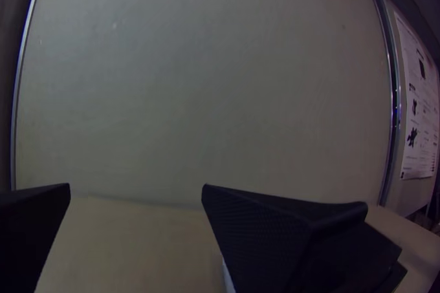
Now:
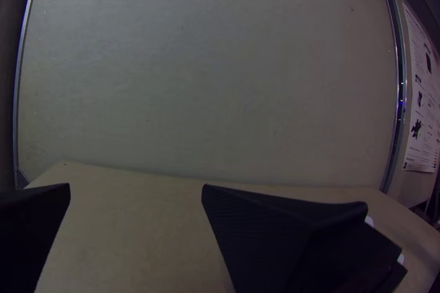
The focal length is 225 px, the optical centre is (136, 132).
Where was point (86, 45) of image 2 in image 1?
[82, 76]
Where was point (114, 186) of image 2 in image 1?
[112, 216]
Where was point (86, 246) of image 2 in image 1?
[86, 277]
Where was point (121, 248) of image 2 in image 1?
[120, 278]
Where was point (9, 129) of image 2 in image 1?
[7, 158]
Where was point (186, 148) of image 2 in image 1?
[183, 176]
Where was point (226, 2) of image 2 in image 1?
[220, 29]
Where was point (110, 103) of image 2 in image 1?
[107, 133]
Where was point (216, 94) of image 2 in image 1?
[211, 122]
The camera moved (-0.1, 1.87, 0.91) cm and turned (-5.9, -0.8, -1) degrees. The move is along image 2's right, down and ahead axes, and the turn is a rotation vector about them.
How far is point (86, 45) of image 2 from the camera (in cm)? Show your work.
Same point in image 1: (82, 76)
Lens distortion: too large to triangulate
Estimated depth ≈ 54.8 cm
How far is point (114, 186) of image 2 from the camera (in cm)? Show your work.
Same point in image 1: (112, 216)
Lens distortion: too large to triangulate
Estimated depth ≈ 46.7 cm
